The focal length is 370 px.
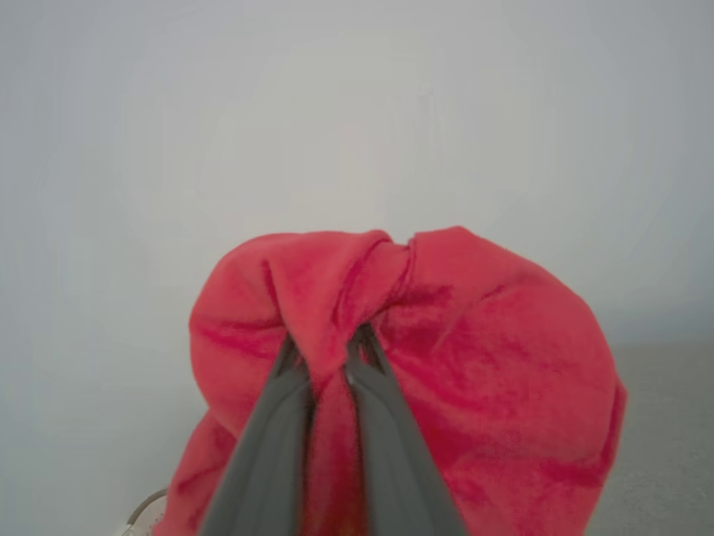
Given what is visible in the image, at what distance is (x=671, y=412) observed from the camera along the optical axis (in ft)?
1.411

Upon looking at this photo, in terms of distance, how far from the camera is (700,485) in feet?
1.200

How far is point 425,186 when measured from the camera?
50.4 cm

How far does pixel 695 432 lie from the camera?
408 millimetres

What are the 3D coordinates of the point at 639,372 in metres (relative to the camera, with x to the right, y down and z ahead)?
(0.364, 0.135, 0.484)

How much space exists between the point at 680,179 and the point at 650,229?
0.258 ft

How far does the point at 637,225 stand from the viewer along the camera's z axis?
52.4 centimetres

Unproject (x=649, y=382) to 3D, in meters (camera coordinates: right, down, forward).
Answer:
(0.366, 0.143, 0.469)

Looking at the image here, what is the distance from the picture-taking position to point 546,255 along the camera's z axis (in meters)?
0.567

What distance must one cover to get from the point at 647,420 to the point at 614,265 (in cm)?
23.4

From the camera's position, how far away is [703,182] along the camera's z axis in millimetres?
476

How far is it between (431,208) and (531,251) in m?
0.171

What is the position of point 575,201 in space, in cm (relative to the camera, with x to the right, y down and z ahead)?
(29.6, -9.1, 50.6)

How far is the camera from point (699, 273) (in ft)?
1.847

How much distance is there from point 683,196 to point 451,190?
0.305 m

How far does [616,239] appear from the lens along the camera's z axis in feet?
1.774
